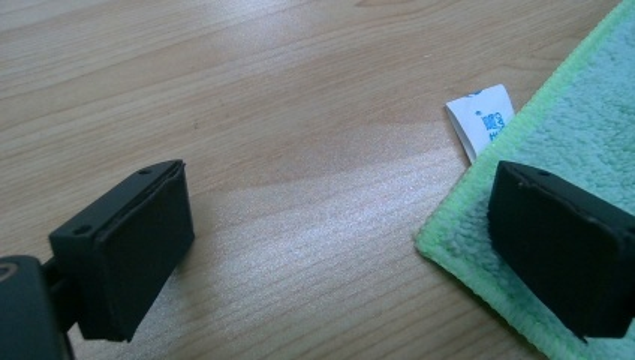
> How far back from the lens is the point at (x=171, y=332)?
~87 millimeters
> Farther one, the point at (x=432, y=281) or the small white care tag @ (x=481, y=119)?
The small white care tag @ (x=481, y=119)
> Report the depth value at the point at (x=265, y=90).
~119 millimeters
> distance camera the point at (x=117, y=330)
~61 millimeters
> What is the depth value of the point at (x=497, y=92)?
~120 millimeters
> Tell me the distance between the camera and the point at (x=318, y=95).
~119 millimeters
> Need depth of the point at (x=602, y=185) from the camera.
~95 millimeters
